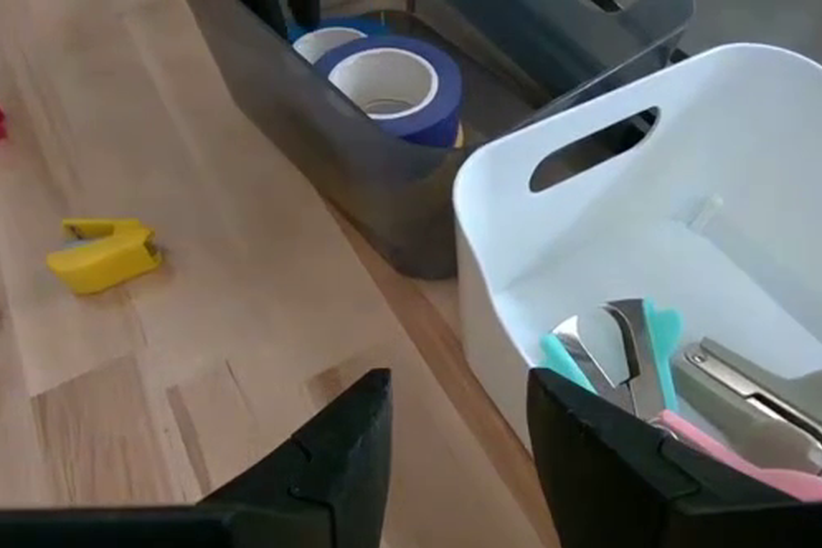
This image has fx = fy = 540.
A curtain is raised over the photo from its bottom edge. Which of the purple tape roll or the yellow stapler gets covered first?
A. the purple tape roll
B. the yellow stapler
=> B
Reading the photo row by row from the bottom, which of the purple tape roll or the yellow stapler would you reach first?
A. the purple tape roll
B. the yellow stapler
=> B
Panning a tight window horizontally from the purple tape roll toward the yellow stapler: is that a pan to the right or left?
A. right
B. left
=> B
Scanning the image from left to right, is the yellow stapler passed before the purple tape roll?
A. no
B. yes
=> B
